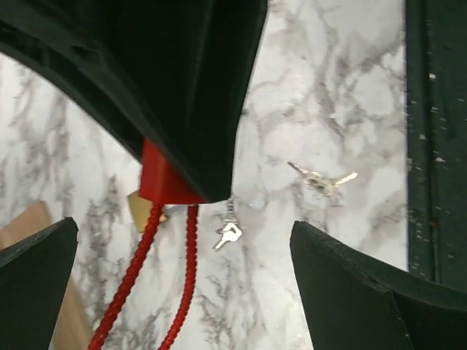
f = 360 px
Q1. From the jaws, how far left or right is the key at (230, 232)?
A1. 47 mm right.

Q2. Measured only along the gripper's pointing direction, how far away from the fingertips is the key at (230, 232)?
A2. 158 mm.

